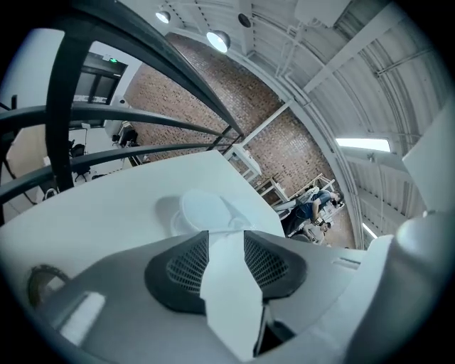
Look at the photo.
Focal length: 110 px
ok so the spot at pixel <226, 266> and the spot at pixel <250, 85>, which one is further away from the camera in this shot
=> The spot at pixel <250, 85>.
Is the spot at pixel <258, 161> nearer to the point the photo was taken from than the slipper at <202, 211>? (Y/N)
=> N.
Find the depth of the spot at pixel <221, 250>. Report lengths in meters.
=> 0.19 metres.
Give the depth of the spot at pixel <270, 171> relative to the camera. Report lengths in meters.
=> 2.84 metres.
Taking 1 metre as the threshold, is the spot at pixel <268, 87> beyond it from the camera? (Y/N)
=> Y.
What's the distance to the spot at pixel <204, 124> from the camera position in meters?
=> 2.78 metres.
How far is the spot at pixel <270, 171> away from the spot at pixel <268, 87> in meters?
=> 2.26 metres.
